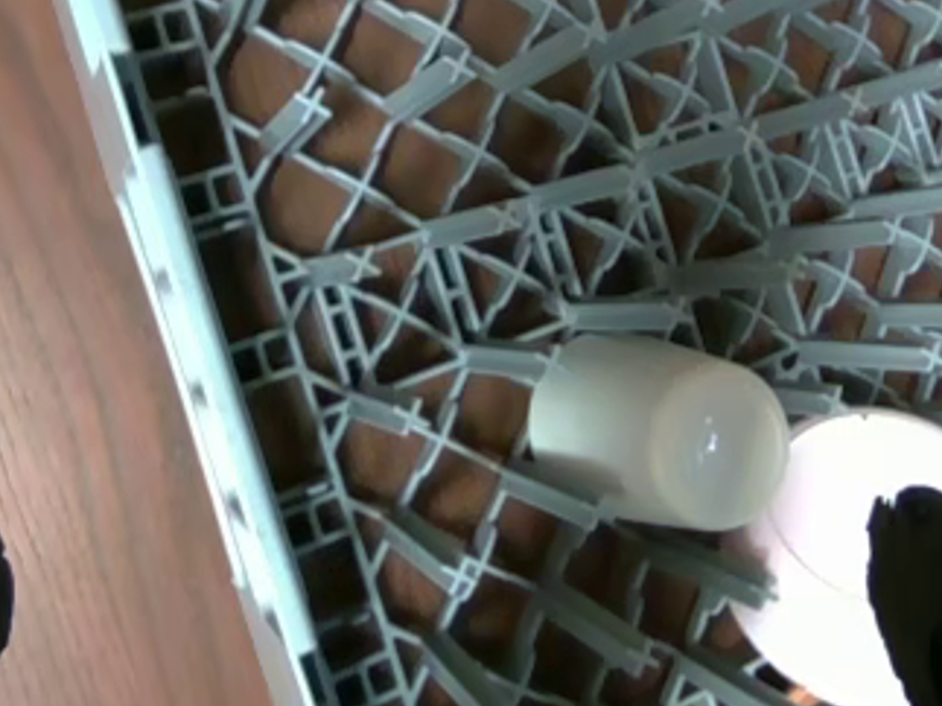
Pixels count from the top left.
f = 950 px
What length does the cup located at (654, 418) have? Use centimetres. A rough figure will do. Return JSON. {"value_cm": 10}
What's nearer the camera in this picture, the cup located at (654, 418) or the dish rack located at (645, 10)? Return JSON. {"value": "cup"}
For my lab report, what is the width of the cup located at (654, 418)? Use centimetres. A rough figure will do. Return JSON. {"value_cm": 6}
